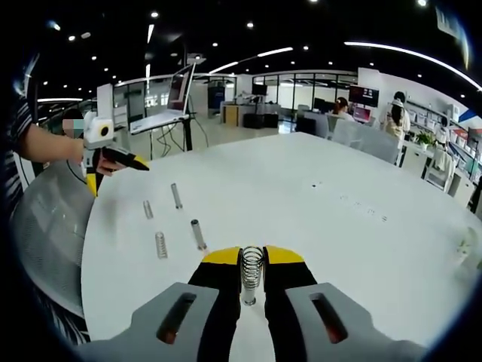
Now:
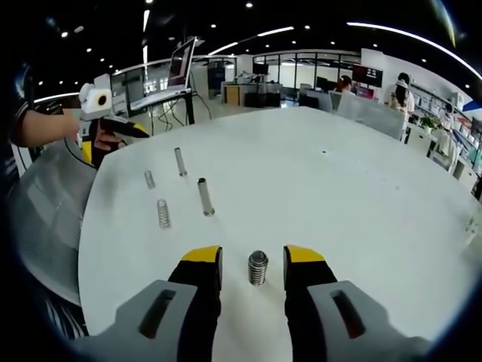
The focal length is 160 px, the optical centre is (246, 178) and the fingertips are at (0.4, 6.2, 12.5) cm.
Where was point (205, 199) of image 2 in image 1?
[198, 237]
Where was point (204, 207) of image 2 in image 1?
[198, 242]
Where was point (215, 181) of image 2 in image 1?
[208, 216]
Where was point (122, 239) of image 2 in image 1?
[123, 264]
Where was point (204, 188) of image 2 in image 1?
[197, 229]
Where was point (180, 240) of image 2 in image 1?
[176, 270]
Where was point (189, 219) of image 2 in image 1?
[184, 252]
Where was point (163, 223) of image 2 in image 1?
[161, 254]
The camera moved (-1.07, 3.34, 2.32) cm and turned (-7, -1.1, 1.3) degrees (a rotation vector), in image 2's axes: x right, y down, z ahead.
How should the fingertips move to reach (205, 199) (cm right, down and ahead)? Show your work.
Same point in image 1: (198, 237)
Lens distortion: too large to triangulate
Estimated depth ≈ 20.5 cm
Right of the camera ≈ -5.5 cm
Down from the camera ≈ 2.7 cm
Offset = (right, down, depth) - fingertips = (-5.5, 2.7, 20.5) - (0.4, 6.2, 12.5) = (-5.9, -3.5, 8.0) cm
If I closed now, would that point be between the fingertips? no
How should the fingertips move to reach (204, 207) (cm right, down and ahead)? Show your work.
Same point in image 1: (198, 242)
Lens distortion: too large to triangulate
Estimated depth ≈ 21.4 cm
Right of the camera ≈ -5.8 cm
Down from the camera ≈ 3.9 cm
Offset = (right, down, depth) - fingertips = (-5.8, 3.9, 21.4) - (0.4, 6.2, 12.5) = (-6.2, -2.3, 8.9) cm
If I closed now, would that point be between the fingertips? no
